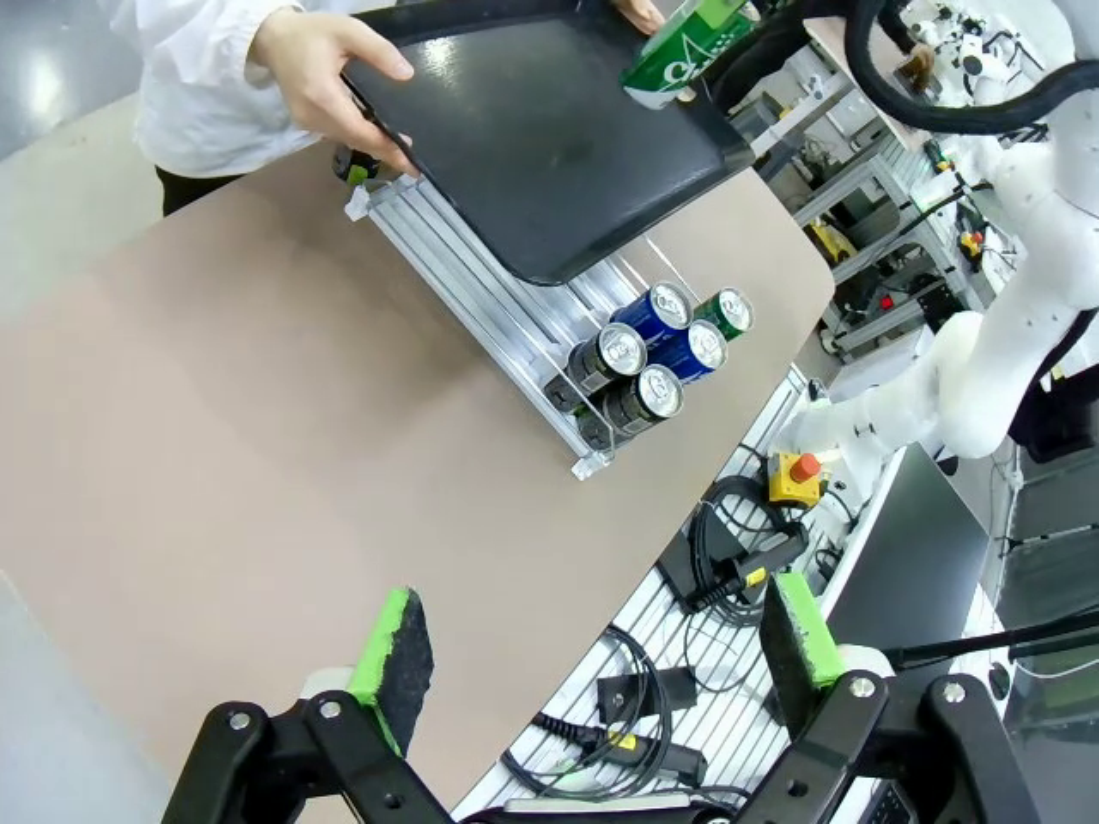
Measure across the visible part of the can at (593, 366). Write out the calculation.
True span ≈ 4.5 cm
Edges: (579, 346), (606, 385)
Span in the image = √((606 − 579)² + (385 − 346)²) = 47 px
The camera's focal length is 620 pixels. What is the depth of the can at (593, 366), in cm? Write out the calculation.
Distance from the camera = focal length × true span ÷ span in the image = 620 × 4.5 ÷ 47 = 59.4 cm
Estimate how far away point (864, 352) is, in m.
2.55
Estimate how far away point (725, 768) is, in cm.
78.1
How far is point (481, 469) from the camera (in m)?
0.59
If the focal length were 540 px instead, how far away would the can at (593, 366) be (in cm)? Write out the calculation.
Distance from the camera = focal length × true span ÷ span in the image = 540 × 4.5 ÷ 47 = 51.7 cm
